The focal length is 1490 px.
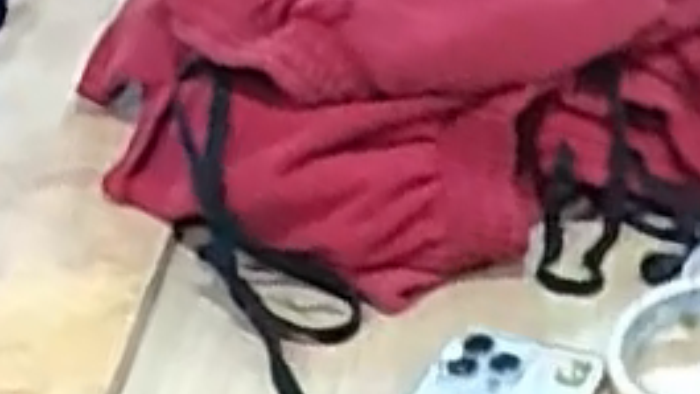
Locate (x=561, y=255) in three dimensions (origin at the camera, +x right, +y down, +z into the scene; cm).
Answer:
(11.2, 3.1, 78.7)

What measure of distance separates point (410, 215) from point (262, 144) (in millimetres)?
89

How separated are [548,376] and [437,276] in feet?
0.372

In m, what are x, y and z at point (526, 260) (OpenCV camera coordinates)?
(0.093, 0.033, 0.787)

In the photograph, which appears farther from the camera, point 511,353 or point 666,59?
point 666,59

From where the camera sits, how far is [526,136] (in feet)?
2.614

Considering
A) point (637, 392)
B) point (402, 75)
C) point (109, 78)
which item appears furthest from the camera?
point (109, 78)

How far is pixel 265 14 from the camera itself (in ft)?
2.727

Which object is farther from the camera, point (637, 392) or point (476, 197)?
point (476, 197)

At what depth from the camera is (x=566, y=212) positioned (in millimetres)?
829

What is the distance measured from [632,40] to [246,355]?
0.861ft

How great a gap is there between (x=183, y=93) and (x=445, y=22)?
0.487 ft

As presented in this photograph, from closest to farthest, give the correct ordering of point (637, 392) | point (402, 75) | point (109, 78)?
point (637, 392), point (402, 75), point (109, 78)

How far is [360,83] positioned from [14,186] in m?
0.246

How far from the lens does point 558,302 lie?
2.527 feet

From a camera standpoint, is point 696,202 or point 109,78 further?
point 109,78

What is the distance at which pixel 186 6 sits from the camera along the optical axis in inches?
33.59

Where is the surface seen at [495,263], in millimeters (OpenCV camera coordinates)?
(77, 35, 792)

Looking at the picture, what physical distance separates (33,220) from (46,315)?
3.91 inches

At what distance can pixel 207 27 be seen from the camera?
0.839m

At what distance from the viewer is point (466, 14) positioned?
0.780 m

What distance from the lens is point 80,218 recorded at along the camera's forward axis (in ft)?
2.824

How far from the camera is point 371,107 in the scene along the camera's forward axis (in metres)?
0.782
